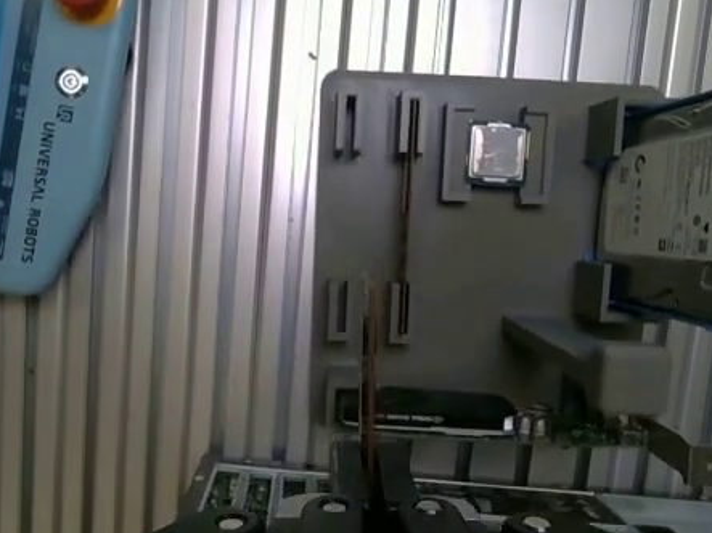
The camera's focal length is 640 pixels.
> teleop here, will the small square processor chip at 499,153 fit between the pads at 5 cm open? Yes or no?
yes
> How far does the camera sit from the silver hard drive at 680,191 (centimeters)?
30.3 cm
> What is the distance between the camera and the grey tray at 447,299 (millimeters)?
388 mm
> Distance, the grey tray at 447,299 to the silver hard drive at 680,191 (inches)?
5.5 in
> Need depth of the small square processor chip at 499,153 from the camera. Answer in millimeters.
369 mm
